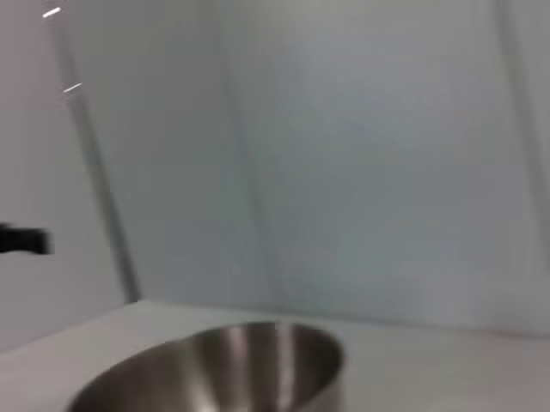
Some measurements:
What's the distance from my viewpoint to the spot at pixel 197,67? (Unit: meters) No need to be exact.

0.78 m

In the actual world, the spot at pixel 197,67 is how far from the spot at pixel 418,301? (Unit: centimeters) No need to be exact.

46 cm

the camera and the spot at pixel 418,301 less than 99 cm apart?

yes

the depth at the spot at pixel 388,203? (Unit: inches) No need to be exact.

25 in

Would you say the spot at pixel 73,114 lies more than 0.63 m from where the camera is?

yes

